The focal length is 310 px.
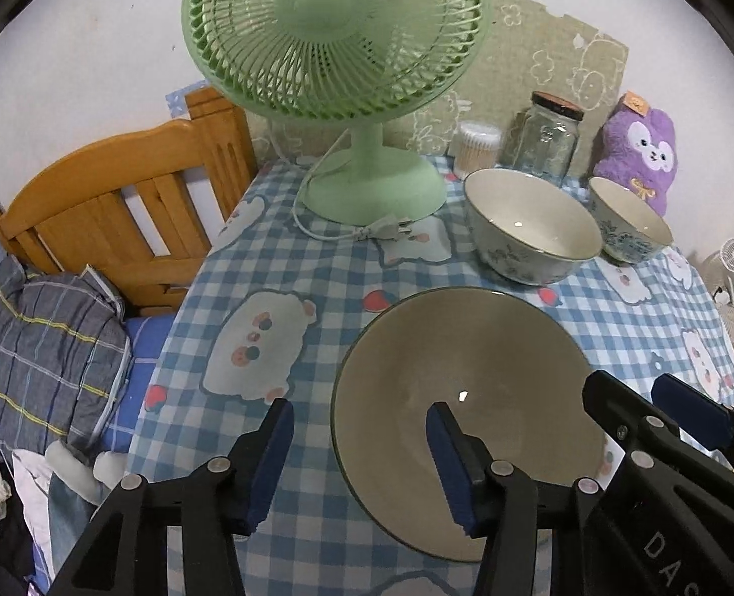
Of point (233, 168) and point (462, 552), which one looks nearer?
point (462, 552)

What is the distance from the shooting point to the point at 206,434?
0.168 meters

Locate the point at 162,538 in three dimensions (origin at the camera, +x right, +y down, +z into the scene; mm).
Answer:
(-53, 61, 48)

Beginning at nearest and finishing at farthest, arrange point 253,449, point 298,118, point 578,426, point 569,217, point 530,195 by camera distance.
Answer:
point 253,449, point 578,426, point 298,118, point 569,217, point 530,195

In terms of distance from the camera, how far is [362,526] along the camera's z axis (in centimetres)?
13.8

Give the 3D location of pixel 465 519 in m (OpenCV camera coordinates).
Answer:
(0.026, 0.056, 0.061)

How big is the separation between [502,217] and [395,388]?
0.663 ft

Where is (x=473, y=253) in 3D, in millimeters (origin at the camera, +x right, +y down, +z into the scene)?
(100, -43, 279)

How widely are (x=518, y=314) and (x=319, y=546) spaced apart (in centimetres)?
16.7

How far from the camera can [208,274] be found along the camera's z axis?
265 mm

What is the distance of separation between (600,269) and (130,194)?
74.6 cm

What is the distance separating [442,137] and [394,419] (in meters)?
0.402

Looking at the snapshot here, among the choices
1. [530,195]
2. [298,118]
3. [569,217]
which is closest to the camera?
[298,118]

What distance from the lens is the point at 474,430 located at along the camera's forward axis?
0.149 m

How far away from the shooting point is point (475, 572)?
11.5 centimetres

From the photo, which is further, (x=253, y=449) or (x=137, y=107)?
(x=137, y=107)

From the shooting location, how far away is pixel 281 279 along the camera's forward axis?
0.258 metres

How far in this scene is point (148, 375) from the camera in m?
0.506

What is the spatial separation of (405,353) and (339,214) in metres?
0.205

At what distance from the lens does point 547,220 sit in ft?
0.830

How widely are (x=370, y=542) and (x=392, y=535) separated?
0.072m

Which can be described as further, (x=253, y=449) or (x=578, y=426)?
(x=578, y=426)

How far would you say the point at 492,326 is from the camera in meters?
0.150
